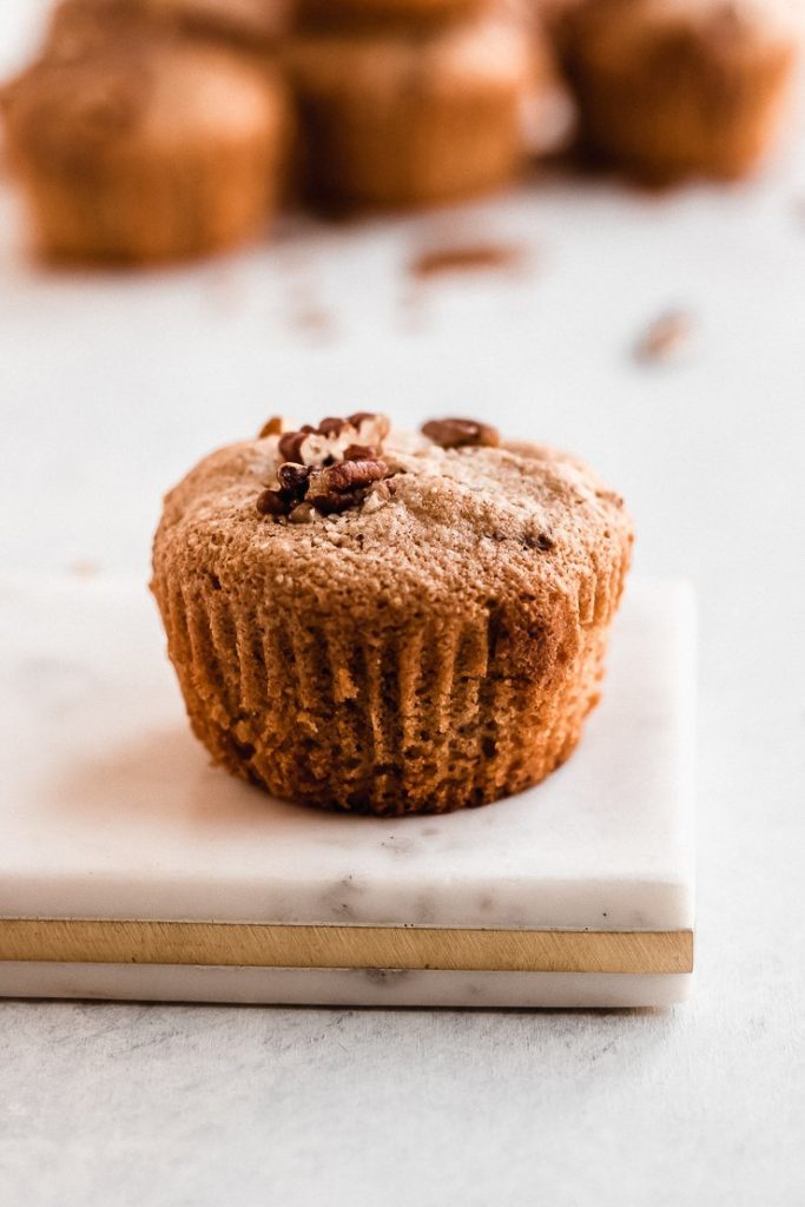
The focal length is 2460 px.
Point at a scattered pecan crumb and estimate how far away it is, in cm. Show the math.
Pixel: (463, 258)
Edge pixels: (408, 265), (521, 252)
Size in pixels = √((521 − 408)² + (265 − 252)²) = 114 px
True size ≈ 3.1 cm
Distance from the camera = focal length × true size / size in pixels = 2460 × 3.1 / 114 = 66.9 cm
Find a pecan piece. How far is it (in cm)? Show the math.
Pixel: (343, 485)
Edge pixels: (308, 500), (385, 465)
Size in pixels = √((385 − 308)² + (500 − 465)²) = 85 px
True size ≈ 1.2 cm
Distance from the camera = focal length × true size / size in pixels = 2460 × 1.2 / 85 = 34.7 cm
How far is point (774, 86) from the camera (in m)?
0.696
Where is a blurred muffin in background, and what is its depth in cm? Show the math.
Pixel: (411, 111)
Edge pixels: (301, 129), (533, 87)
Size in pixels = √((533 − 301)² + (129 − 87)²) = 236 px
True size ≈ 6.5 cm
Distance from the camera = focal length × true size / size in pixels = 2460 × 6.5 / 236 = 67.8 cm
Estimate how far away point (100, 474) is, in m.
0.543
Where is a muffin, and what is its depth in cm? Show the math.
Pixel: (391, 609)
Edge pixels: (159, 606), (612, 609)
Size in pixels = √((612 − 159)² + (609 − 606)²) = 453 px
True size ≈ 6.6 cm
Distance from the camera = focal length × true size / size in pixels = 2460 × 6.6 / 453 = 35.8 cm
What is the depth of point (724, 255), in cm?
66.3
